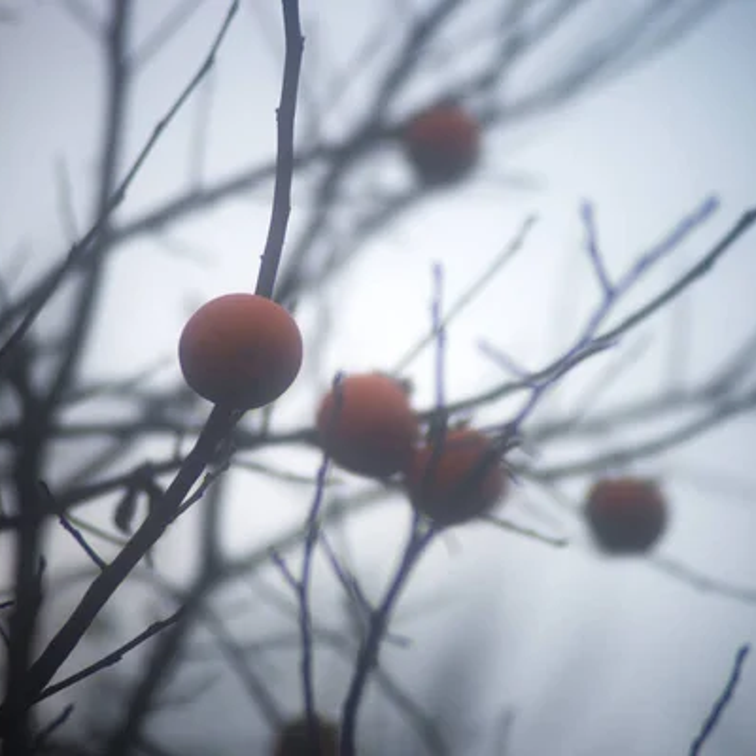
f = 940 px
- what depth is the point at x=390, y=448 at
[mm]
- It's roughly 602 mm from the lens.
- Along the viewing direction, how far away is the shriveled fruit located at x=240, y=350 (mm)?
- 448 mm, roughly.
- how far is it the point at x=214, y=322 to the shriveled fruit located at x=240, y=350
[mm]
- Best guess: 20 mm.
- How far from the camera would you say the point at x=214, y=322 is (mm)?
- Depth: 452 mm.
